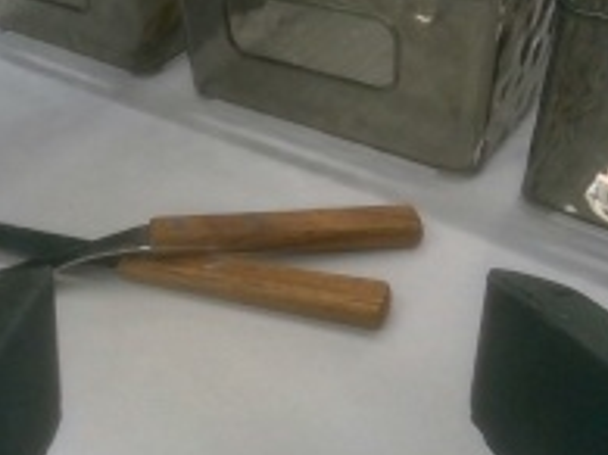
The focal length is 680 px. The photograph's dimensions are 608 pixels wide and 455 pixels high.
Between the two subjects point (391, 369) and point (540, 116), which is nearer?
point (391, 369)

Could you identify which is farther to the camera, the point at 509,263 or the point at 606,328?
the point at 509,263

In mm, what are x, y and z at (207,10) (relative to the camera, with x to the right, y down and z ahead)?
(-44, -97, 307)

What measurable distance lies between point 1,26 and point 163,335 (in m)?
0.298

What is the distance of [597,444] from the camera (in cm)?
7.9

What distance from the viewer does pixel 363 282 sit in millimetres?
230

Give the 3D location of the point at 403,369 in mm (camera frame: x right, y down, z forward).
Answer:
(31, 45, 218)

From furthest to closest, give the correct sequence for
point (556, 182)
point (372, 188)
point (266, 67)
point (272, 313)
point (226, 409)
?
point (266, 67)
point (372, 188)
point (556, 182)
point (272, 313)
point (226, 409)

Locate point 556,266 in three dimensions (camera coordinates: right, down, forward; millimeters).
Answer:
(86, 14, 249)

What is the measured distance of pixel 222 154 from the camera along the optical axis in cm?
30.9

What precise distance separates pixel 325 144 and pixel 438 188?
5.6cm

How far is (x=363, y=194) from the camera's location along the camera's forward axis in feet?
0.928

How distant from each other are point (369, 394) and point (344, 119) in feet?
0.433

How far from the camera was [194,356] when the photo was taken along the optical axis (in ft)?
0.732

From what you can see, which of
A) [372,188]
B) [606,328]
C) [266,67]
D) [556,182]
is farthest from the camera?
[266,67]

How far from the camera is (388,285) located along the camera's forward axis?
0.229 metres

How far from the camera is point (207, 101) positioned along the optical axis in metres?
0.345

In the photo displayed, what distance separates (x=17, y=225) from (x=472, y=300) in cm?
18.0

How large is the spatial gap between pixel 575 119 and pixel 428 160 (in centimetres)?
6.1

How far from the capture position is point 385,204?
27.8cm

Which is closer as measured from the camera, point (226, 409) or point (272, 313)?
point (226, 409)

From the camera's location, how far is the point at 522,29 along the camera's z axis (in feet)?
0.868

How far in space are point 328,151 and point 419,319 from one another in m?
0.102
